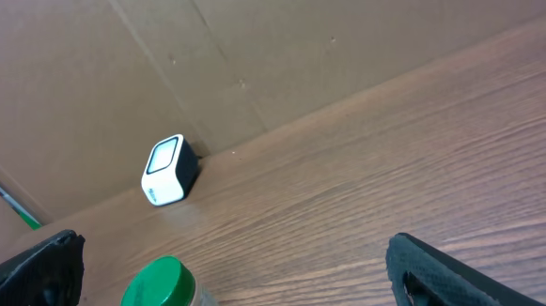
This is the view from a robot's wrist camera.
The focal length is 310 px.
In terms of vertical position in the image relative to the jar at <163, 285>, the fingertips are further up.
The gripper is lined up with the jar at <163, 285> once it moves 72 mm left and 163 mm down.
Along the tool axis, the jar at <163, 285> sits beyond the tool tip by 118 mm.
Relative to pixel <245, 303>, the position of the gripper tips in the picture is higher.
